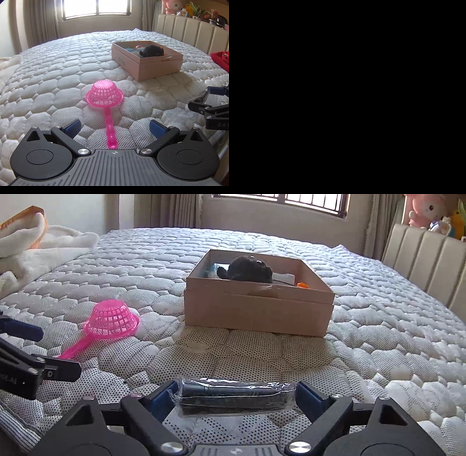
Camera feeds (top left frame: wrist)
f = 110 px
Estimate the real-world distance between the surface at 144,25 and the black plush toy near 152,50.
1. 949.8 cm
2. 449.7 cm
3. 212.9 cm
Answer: 3
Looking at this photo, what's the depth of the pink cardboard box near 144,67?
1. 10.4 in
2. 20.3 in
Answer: 1
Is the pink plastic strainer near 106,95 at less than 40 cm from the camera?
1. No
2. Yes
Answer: 2
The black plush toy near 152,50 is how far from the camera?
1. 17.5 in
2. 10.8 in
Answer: 2
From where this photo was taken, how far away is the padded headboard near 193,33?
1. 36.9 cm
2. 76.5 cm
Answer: 2
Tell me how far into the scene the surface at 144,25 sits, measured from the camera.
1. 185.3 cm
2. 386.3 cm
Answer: 1
